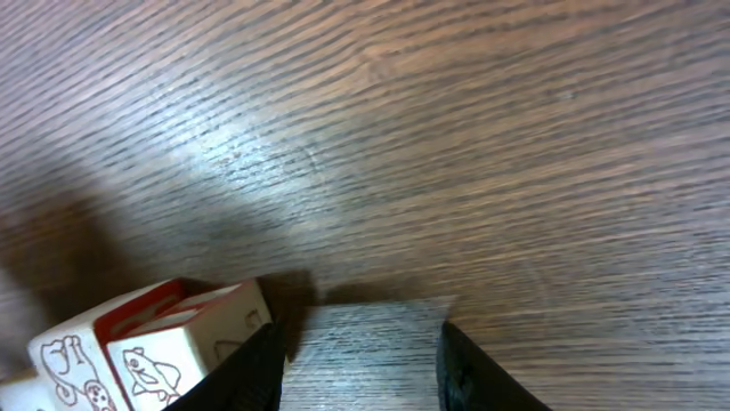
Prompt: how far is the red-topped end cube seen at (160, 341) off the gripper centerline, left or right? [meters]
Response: 0.049 m to the left.

